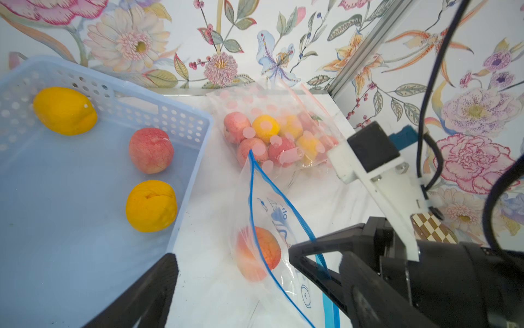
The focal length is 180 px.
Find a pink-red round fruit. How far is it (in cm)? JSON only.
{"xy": [150, 151], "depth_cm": 27.5}
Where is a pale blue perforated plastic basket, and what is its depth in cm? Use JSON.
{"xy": [170, 119], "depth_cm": 32.0}
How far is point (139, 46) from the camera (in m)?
0.359
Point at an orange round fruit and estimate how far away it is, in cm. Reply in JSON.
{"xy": [151, 205], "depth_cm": 23.7}
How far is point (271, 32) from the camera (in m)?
0.464
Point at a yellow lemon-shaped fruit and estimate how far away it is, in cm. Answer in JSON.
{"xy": [65, 110], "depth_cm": 25.4}
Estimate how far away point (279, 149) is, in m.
0.351
